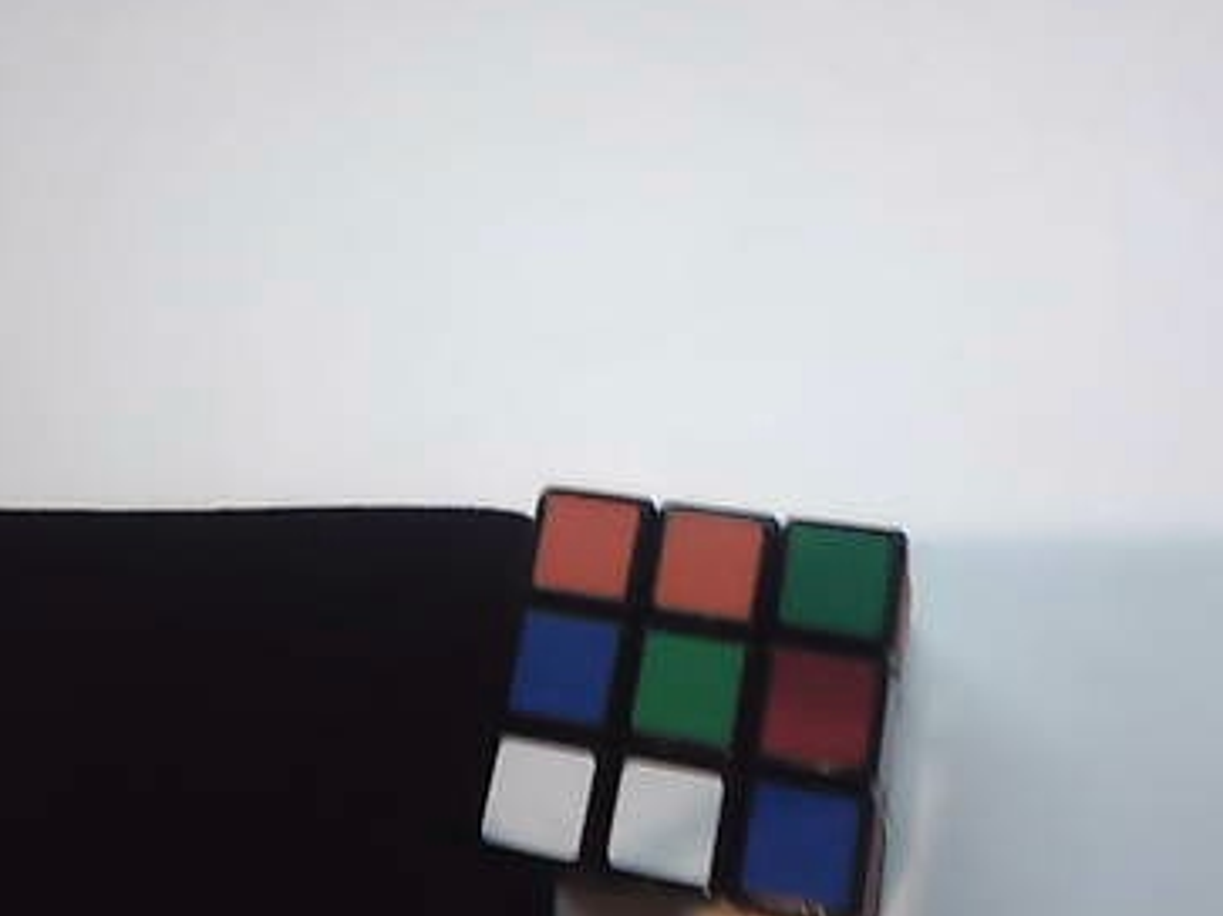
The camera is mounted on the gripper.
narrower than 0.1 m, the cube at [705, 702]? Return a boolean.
True
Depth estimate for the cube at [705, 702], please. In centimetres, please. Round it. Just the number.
23
